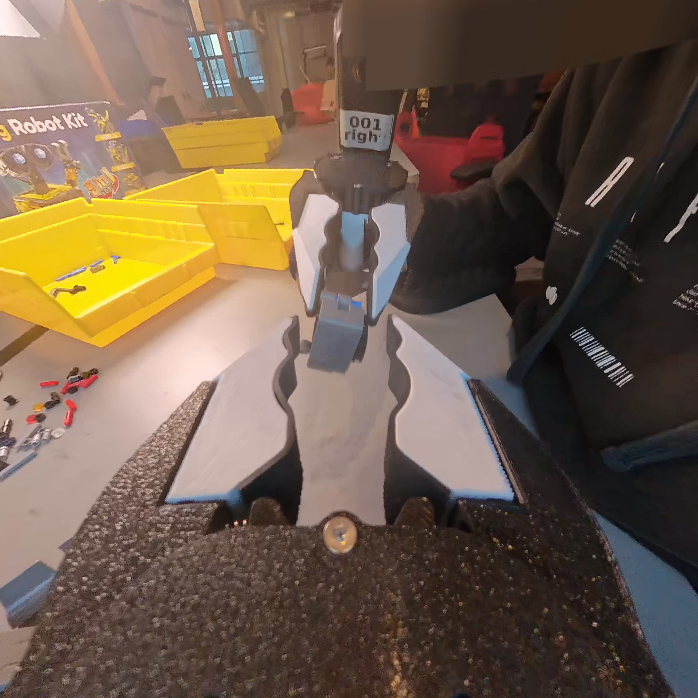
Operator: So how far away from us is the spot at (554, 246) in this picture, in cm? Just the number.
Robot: 24.6
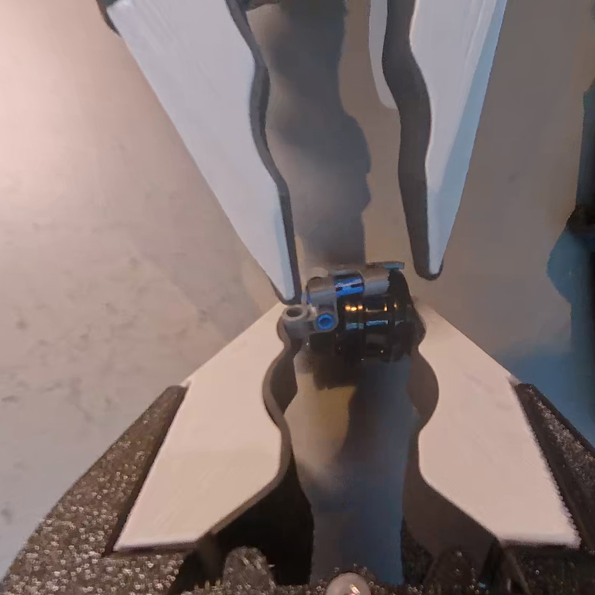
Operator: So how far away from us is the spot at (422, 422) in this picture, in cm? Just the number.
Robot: 14.8
